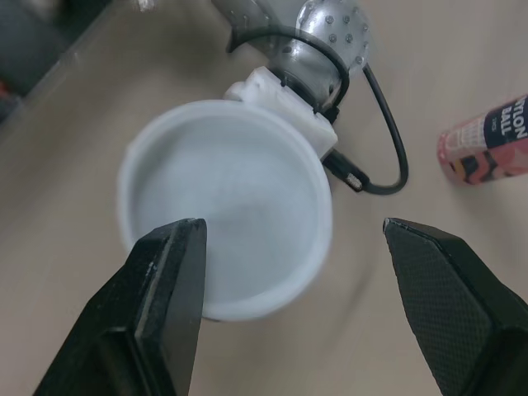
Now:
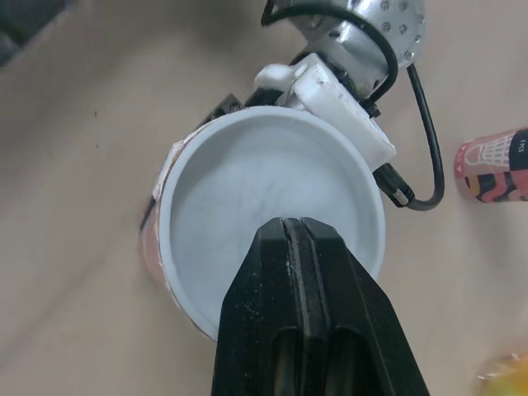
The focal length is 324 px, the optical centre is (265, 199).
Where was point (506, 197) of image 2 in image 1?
[491, 175]
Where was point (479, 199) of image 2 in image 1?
[467, 181]
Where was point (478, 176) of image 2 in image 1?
[461, 160]
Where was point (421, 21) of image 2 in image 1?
[365, 29]
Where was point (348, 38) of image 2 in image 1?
[298, 52]
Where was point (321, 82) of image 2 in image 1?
[257, 85]
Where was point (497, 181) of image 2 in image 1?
[479, 161]
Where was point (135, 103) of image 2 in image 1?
[126, 134]
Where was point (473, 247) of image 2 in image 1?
[470, 229]
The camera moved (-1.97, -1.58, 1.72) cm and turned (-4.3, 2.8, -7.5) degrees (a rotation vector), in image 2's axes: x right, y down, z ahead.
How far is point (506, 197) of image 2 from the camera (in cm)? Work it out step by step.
Same point in image 1: (491, 175)
Lens distortion: small
With the camera's turn undone = (491, 175) rotated by (4.3, -2.8, 7.5) degrees = (472, 180)
Parallax in x = 472 − 506 = -34 px
Pixels from centre = 472 − 265 = 207 px
Depth = (focal length × move right − pixels from centre × move ahead) / parallax = (324 × (-1.97) − 207 × 1.72) / (-34) = (-638.28 − 356.04) / (-34) = -994.32 / (-34) = 29.2 cm
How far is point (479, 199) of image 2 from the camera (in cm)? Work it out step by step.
Same point in image 1: (467, 181)
Lens distortion: small
With the camera's turn undone = (467, 181) rotated by (4.3, -2.8, 7.5) degrees = (449, 182)
Parallax in x = 449 − 479 = -30 px
Pixels from centre = 449 − 265 = 184 px
Depth = (focal length × move right − pixels from centre × move ahead) / parallax = (324 × (-1.97) − 184 × 1.72) / (-30) = (-638.28 − 316.48) / (-30) = -954.76 / (-30) = 31.8 cm
